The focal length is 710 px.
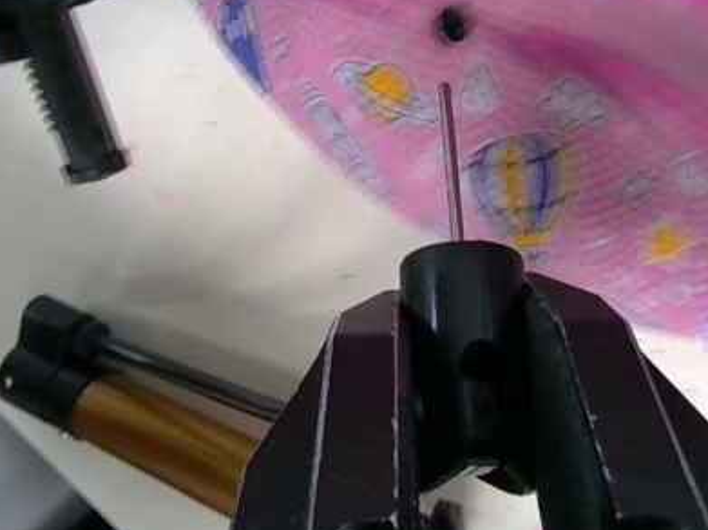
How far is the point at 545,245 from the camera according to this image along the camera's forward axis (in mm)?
140

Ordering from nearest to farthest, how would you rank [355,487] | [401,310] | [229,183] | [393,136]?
[355,487], [401,310], [393,136], [229,183]

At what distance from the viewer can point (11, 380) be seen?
0.955 feet

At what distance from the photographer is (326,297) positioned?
258mm

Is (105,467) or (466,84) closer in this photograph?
(466,84)

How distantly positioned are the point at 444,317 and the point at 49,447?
282 mm

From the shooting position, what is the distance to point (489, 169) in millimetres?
135

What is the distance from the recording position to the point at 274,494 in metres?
0.063

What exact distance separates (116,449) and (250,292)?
0.254ft

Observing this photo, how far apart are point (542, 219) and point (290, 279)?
140 millimetres

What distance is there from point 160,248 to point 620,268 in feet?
0.639

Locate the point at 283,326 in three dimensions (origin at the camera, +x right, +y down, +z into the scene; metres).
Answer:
(-0.026, 0.023, 0.266)

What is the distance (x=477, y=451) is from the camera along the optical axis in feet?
0.270

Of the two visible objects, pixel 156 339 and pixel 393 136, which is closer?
pixel 393 136

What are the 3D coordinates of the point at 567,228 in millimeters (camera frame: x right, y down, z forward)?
(42, -7, 135)

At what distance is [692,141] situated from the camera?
10.1 cm

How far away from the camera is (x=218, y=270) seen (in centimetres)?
27.3
